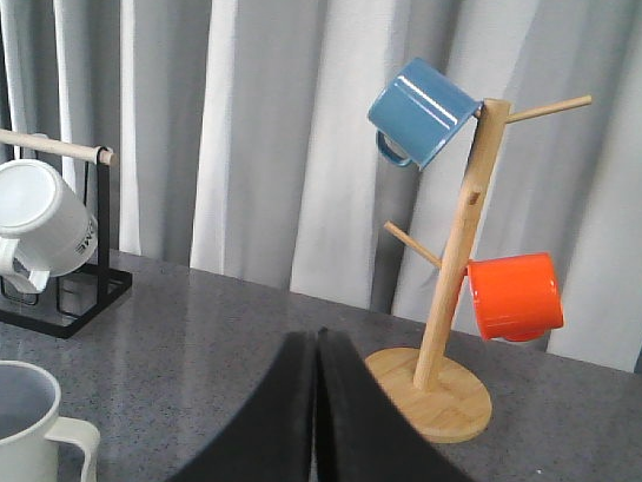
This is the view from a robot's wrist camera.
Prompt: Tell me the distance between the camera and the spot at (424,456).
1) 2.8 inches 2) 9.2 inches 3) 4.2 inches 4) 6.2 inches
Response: 1

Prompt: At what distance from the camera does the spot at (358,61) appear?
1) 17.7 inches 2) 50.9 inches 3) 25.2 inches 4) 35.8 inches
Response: 3

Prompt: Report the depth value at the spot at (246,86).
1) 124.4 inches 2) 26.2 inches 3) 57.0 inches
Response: 2

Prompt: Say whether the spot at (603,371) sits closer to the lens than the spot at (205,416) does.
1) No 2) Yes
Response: 1

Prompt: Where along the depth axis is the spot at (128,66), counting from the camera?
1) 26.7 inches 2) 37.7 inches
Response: 1

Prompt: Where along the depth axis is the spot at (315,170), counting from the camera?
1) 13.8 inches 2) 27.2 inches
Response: 2

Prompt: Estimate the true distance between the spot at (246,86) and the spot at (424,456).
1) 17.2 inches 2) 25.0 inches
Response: 2

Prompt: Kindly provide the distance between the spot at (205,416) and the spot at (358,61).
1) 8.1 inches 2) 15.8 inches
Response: 2

